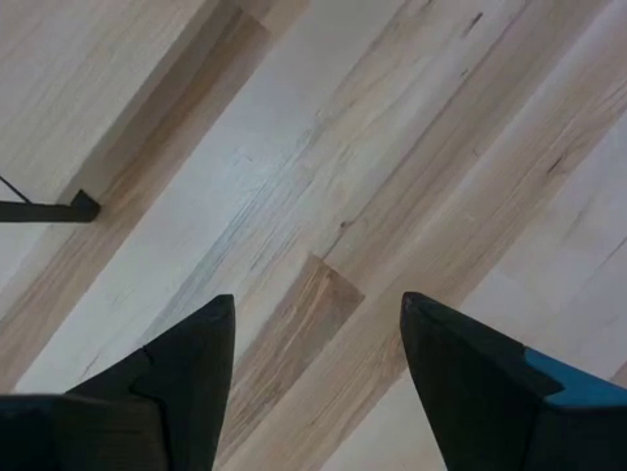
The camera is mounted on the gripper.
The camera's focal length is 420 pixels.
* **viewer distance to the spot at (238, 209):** 9.6 in
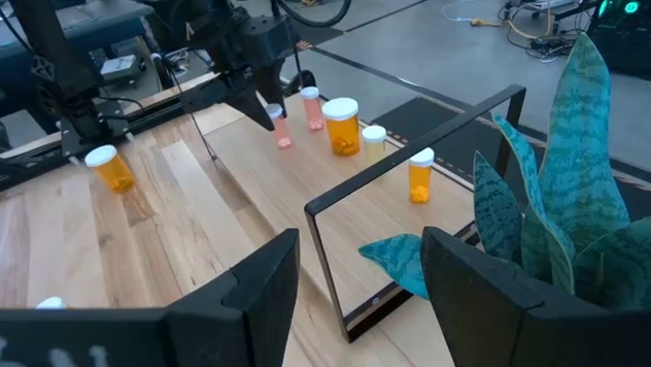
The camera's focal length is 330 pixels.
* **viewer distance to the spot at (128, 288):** 15.8 in
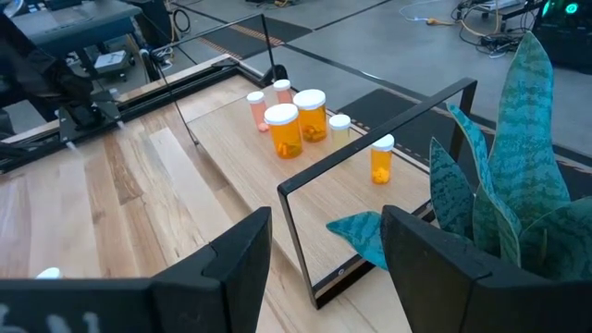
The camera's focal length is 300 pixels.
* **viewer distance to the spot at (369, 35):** 127.1 in
